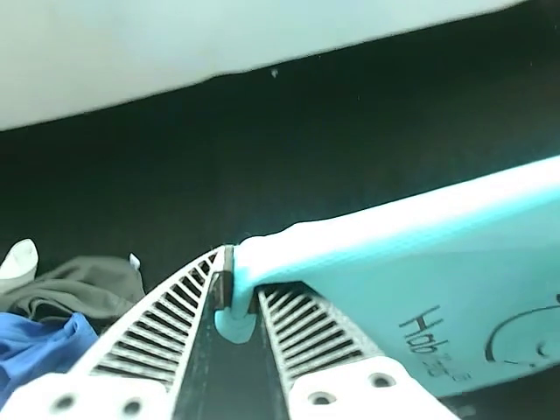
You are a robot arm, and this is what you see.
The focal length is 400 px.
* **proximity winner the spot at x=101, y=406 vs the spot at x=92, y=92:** The spot at x=101, y=406
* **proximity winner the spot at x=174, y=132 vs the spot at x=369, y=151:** The spot at x=369, y=151
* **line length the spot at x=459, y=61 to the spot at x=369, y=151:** 0.193 metres
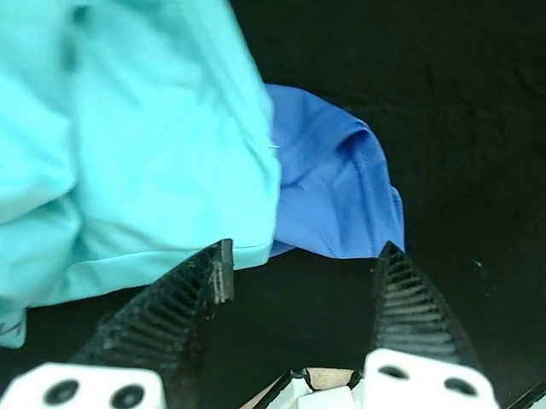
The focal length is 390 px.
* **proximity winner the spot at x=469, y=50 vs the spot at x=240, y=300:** The spot at x=469, y=50
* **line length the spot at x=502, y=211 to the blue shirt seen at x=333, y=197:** 0.102 metres
